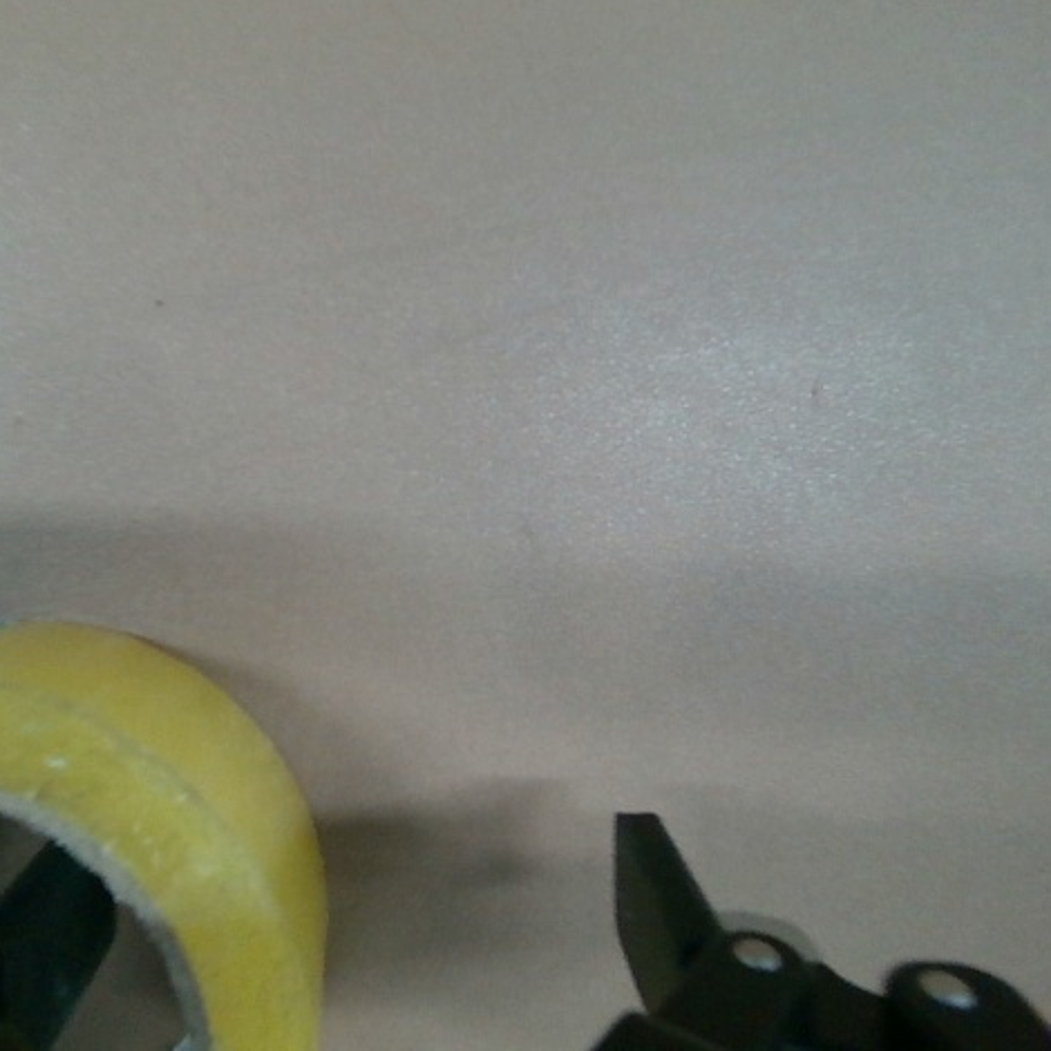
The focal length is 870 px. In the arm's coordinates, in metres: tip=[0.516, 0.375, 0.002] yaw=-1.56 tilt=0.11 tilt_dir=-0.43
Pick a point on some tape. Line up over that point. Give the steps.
Tape: at (34, 716)
Where the gripper would land: (364, 832)
Gap right in the picture ≈ -0.044 m
Gap up in the picture ≈ 0.033 m
Picture right, in the arm's axes = (cos(yaw), sin(yaw)) = (cos(-1.56), sin(-1.56)) = (0.011, -1.000)
Picture up, in the arm's axes = (-sin(yaw), cos(yaw)) = (1.000, 0.011)
Move = gap right × picture right + gap up × picture up = -0.044 × (0.011, -1.000) + 0.033 × (1.000, 0.011) = (0.033, 0.044) m
Goal = tip + move = (0.516, 0.375) + (0.033, 0.044) = (0.549, 0.419) m
Length of the move = √(0.033² + 0.044²) = 0.055 m
Lined up before the move (within 0.02 m)? 0.055 ≥ 0.02, so no
